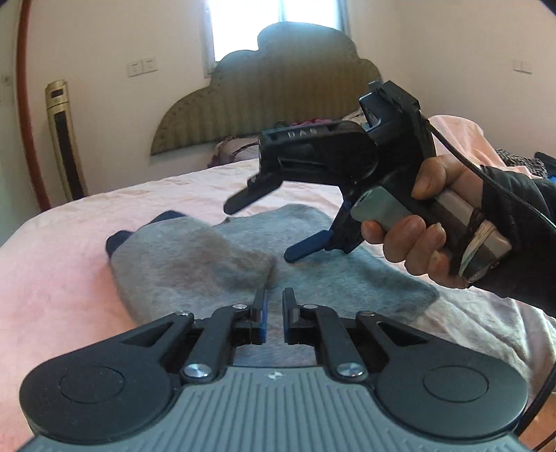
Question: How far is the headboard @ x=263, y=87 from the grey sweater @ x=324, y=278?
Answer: ~150.0 cm

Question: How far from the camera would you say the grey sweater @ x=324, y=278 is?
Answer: ~24.8 cm

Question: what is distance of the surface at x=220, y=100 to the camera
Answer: ~135.0 cm

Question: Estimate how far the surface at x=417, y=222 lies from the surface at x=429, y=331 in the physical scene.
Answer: ~10.5 cm

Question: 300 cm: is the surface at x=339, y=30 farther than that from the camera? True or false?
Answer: False

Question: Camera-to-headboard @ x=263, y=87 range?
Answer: ~142.2 cm

